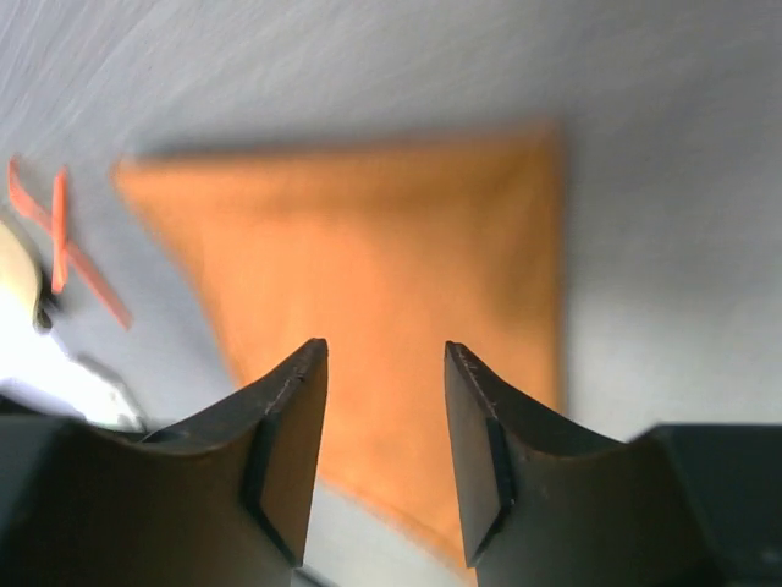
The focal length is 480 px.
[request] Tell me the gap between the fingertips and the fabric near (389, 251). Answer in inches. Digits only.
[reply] 2.1
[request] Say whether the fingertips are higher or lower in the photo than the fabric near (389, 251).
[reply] lower
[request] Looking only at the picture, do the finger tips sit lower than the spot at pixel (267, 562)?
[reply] no
